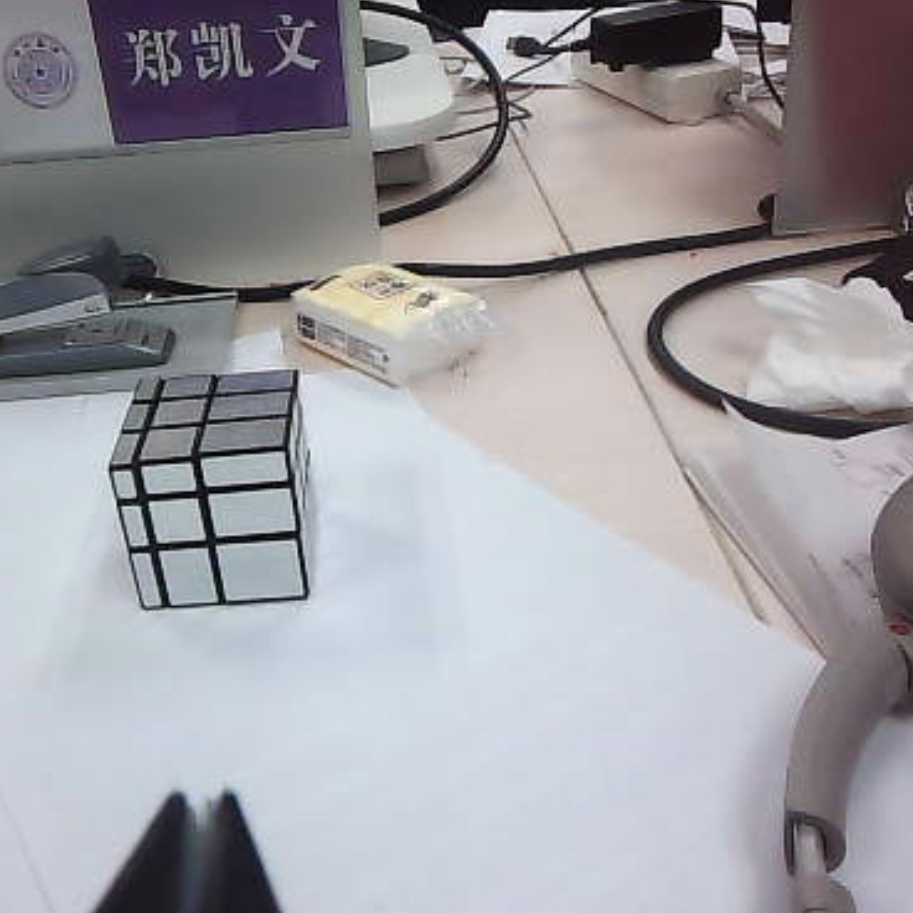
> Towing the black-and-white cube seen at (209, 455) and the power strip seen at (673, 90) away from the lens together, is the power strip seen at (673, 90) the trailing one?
no
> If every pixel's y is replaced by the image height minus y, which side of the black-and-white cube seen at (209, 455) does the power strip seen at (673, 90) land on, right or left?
right
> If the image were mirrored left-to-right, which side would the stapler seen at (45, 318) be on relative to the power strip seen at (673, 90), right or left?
right
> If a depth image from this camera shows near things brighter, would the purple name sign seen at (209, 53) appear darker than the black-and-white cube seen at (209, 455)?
yes
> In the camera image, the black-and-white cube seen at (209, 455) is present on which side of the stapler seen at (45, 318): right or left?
right
